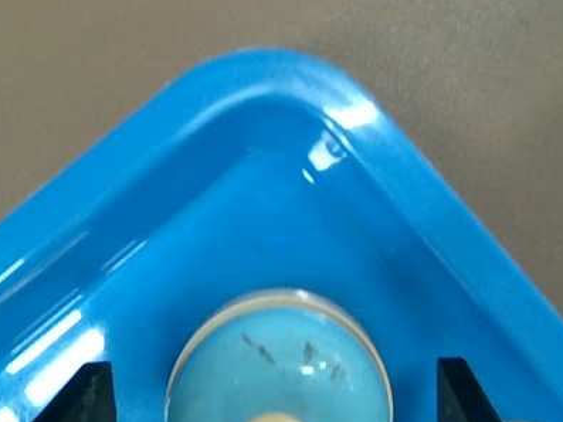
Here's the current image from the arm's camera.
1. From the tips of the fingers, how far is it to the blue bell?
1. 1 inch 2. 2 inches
1
